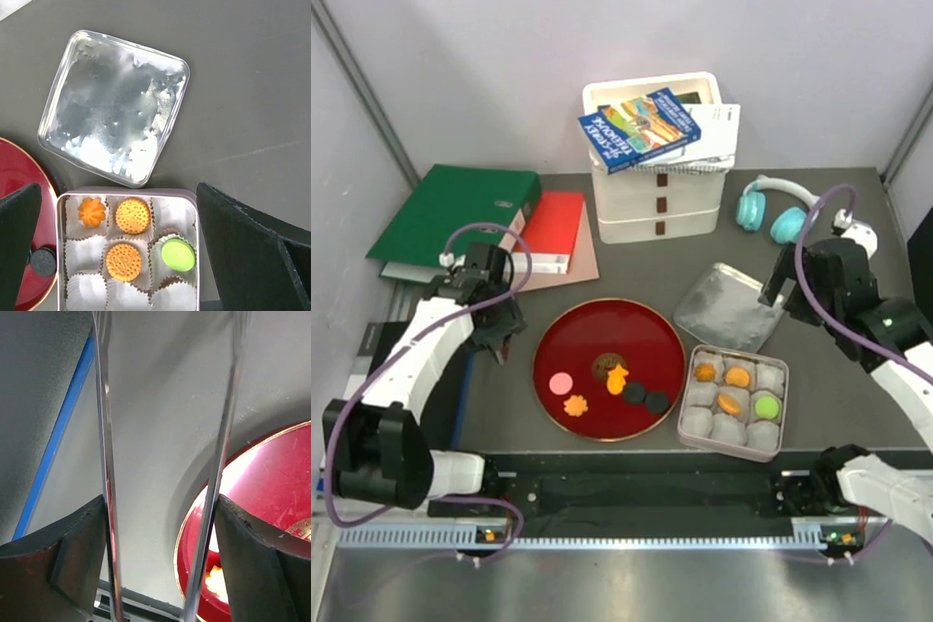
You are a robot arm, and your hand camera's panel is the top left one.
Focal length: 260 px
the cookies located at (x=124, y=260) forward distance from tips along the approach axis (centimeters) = 3
